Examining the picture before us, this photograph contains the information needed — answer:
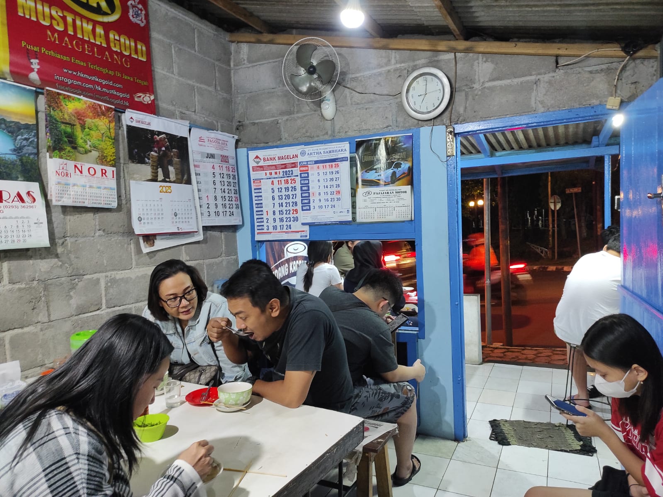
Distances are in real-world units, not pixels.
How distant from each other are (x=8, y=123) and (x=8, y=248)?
0.61 m

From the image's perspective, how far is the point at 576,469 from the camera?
2791 millimetres

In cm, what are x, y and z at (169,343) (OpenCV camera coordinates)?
(-45, 27, 125)

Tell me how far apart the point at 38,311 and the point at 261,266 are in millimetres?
1269

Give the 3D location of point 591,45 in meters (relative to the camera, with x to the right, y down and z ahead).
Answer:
(1.50, -1.17, 2.57)

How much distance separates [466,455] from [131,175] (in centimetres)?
285

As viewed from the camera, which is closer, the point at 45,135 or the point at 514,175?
the point at 45,135

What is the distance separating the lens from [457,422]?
318cm

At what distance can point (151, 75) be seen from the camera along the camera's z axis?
9.69 ft

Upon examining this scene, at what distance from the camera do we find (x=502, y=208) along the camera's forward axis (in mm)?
6193

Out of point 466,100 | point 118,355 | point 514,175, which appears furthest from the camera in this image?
point 514,175

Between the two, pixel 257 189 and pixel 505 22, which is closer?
pixel 505 22

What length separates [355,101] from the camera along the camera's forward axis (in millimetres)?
3260

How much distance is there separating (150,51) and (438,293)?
8.33ft

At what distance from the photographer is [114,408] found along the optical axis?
1.07 metres

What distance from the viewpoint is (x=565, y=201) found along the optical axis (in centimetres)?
722

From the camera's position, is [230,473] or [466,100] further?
[466,100]

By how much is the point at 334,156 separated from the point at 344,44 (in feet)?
2.61

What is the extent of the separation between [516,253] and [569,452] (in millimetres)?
5428

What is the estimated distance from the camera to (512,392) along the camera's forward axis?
4.20 metres

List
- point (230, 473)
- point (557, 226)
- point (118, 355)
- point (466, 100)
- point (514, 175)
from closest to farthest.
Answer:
point (118, 355)
point (230, 473)
point (466, 100)
point (514, 175)
point (557, 226)

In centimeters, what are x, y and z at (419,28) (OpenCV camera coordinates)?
(58, -146, 297)

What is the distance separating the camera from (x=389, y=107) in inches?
124
